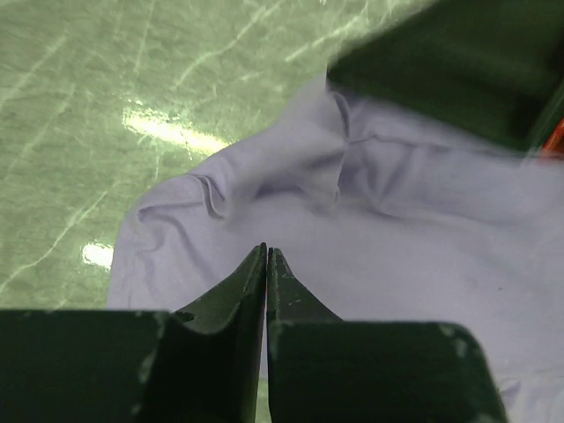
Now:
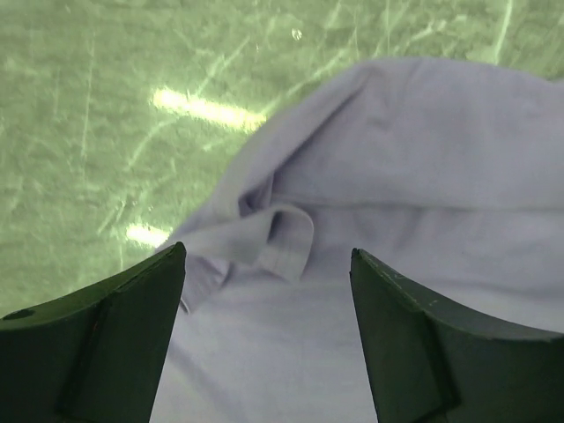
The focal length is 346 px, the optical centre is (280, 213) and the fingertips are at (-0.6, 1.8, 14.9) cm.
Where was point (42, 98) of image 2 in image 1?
[106, 18]
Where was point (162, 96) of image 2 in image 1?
[211, 31]
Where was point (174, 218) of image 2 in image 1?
[210, 135]
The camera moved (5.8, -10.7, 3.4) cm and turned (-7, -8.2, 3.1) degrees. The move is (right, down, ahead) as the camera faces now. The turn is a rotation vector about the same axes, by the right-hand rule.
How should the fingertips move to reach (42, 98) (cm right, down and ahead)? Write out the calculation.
Same point in image 1: (106, 18)
Lens distortion: small
Without the rotation = (106, 18) rotated by (7, 8.2, -3.1) degrees = (142, -18)
Disparity in y = -18 - 98 = -116 px
Pixels from centre = -18 - 213 = -231 px
Depth = (focal length * move down - pixels from centre * move ahead) / disparity = (346 * (-10.7) - (-231) * 3.4) / (-116) = (-3702.2 - (-785.4)) / (-116) = -2916.8 / (-116) = 25.1 cm
Right of the camera: about -17.5 cm
Down from the camera: about -8.5 cm
From the fingertips = (right, down, depth) - fingertips = (-17.5, -8.5, 25.1) - (-0.6, 1.8, 14.9) = (-16.9, -10.3, 10.2) cm
Would the fingertips close on that exact spot? no
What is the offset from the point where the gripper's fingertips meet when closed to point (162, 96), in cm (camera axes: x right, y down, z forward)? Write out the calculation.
Same point in image 1: (211, 31)
Lens distortion: small
Without the rotation = (211, 31) rotated by (7, 8.2, -3.1) degrees = (247, -19)
Disparity in y = -19 - 96 = -115 px
Pixels from centre = -19 - 213 = -232 px
Depth = (focal length * move down - pixels from centre * move ahead) / disparity = (346 * (-10.7) - (-232) * 3.4) / (-115) = (-3702.2 - (-788.8)) / (-115) = -2913.4 / (-115) = 25.3 cm
Right of the camera = (x - centre x) * depth / focal length = (162 - 280) * 25.3 / 346 = -8.6 cm
Down from the camera = (y - centre y) * depth / focal length = (96 - 213) * 25.3 / 346 = -8.6 cm
From the fingertips = (right, down, depth) - fingertips = (-8.6, -8.6, 25.3) - (-0.6, 1.8, 14.9) = (-8.0, -10.4, 10.4) cm
Would the fingertips close on that exact spot? no
